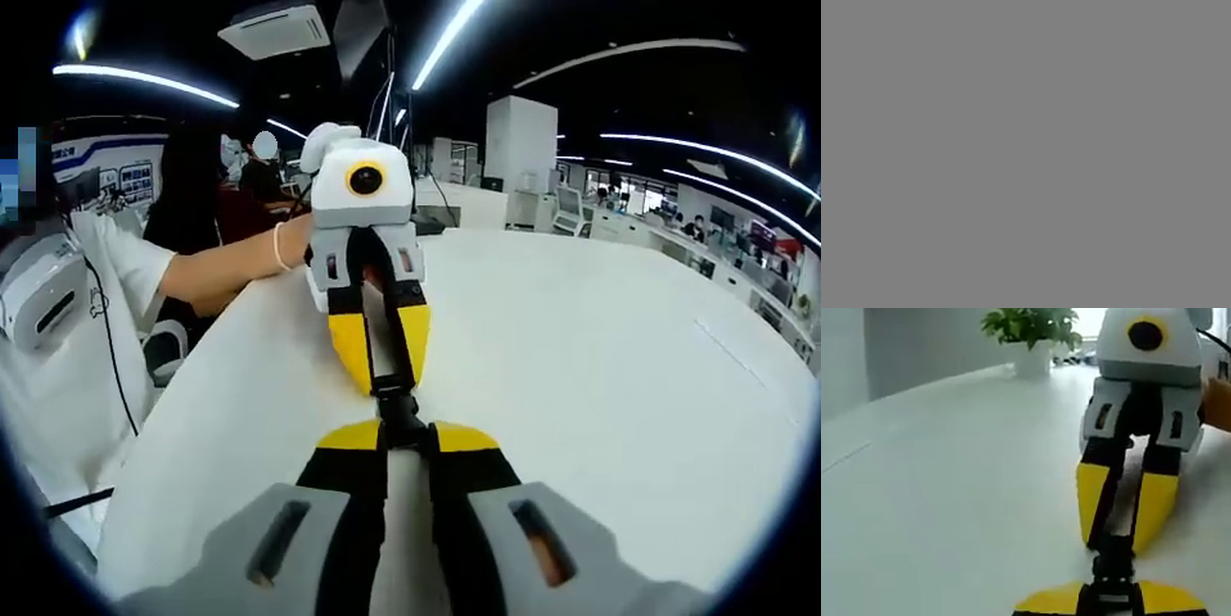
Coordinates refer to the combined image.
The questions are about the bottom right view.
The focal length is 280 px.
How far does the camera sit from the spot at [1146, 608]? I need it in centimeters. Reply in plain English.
Relative to the camera, the spot at [1146, 608] sits at a depth of 7.9 cm.

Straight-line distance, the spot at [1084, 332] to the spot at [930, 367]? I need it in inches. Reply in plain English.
From the spot at [1084, 332] to the spot at [930, 367] it is 63.4 in.

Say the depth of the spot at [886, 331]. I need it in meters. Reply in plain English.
From where the picture was taken, the spot at [886, 331] is about 2.711 m away.

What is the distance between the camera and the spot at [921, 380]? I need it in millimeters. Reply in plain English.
Measured from the camera, the spot at [921, 380] is 2817 mm away.

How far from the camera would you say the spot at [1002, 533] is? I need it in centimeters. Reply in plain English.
The camera is separated from the spot at [1002, 533] by 17.7 cm.

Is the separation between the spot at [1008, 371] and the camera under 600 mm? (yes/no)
No.

